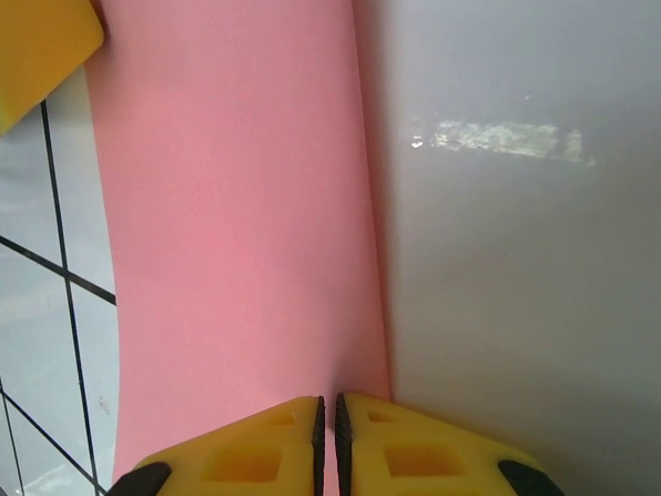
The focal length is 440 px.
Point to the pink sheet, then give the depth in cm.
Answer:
[235, 206], 9.6 cm

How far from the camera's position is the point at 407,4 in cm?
6.7

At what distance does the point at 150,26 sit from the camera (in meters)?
0.098

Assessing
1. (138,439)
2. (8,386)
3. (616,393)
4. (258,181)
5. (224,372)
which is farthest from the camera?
(8,386)

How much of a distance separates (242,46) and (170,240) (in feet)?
0.179

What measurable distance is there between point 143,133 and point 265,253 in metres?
0.048

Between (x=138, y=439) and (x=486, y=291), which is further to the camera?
(x=138, y=439)

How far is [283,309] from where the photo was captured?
0.095 m

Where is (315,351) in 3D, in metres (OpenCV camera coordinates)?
(-0.003, 0.022, 0.092)

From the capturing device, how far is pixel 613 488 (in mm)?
65

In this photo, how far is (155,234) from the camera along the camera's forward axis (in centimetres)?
11.9

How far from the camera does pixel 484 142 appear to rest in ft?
0.215

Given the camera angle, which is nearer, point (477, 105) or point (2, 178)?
point (477, 105)

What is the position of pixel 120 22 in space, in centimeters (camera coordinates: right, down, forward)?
(-5.1, -5.4, 10.4)

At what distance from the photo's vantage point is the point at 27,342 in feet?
0.654

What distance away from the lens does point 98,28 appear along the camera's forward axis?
4.17 inches

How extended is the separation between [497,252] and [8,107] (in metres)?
0.099

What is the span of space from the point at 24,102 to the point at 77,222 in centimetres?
6.1
